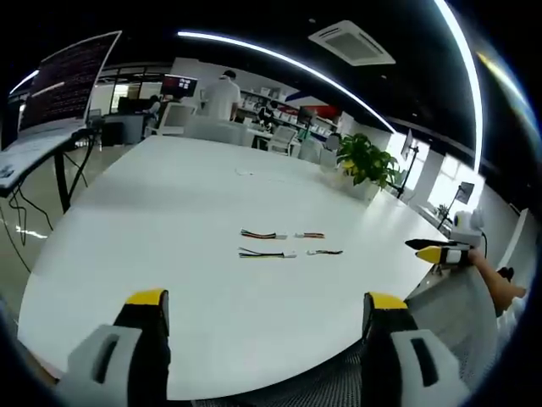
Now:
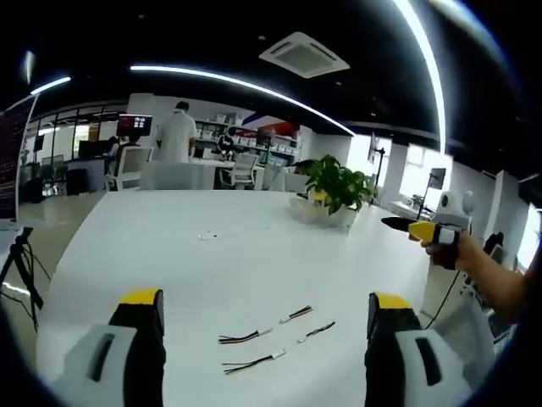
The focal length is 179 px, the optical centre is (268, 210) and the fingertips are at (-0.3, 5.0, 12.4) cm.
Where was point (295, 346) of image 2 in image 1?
[305, 255]
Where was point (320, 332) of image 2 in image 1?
[328, 254]
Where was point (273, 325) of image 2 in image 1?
[289, 235]
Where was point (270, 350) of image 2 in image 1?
[282, 250]
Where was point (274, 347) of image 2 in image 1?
[286, 249]
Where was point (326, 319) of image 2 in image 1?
[335, 247]
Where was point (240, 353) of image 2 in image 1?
[256, 245]
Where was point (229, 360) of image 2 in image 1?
[245, 248]
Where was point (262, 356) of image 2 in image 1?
[274, 252]
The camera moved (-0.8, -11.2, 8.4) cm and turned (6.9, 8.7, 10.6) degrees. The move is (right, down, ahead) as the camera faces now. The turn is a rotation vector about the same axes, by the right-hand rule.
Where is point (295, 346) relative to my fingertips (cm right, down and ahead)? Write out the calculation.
Same point in image 1: (305, 255)
Lens distortion: too large to triangulate
Depth by eye ~ 23.2 cm
Right of the camera ~ 4.5 cm
Down from the camera ~ 22.4 cm
Offset = (right, down, depth) - fingertips = (4.5, 22.4, 23.2) - (-0.3, 5.0, 12.4) = (4.8, 17.4, 10.8) cm
If I closed now, would that point be between the fingertips? no
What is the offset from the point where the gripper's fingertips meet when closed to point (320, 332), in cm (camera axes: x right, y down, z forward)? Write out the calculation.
Same point in image 1: (328, 254)
Lens distortion: too large to triangulate
Depth by eye ~ 26.3 cm
Right of the camera ~ 9.5 cm
Down from the camera ~ 22.3 cm
Offset = (right, down, depth) - fingertips = (9.5, 22.3, 26.3) - (-0.3, 5.0, 12.4) = (9.8, 17.3, 13.9) cm
If I closed now, would that point be between the fingertips? no
